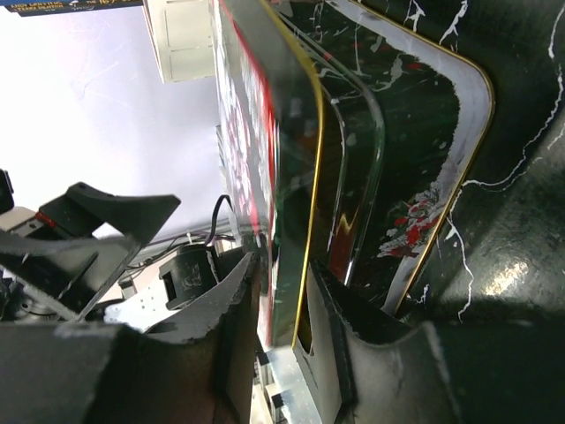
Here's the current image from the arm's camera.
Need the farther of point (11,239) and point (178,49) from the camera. point (178,49)
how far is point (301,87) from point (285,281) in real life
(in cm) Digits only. 7.8
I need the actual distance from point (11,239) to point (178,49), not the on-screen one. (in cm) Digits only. 21.8
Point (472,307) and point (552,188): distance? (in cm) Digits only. 6.4
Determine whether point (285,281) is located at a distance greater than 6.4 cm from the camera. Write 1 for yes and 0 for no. 1
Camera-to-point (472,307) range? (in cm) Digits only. 14.4
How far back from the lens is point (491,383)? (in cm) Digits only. 3.0
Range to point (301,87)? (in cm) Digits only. 10.4
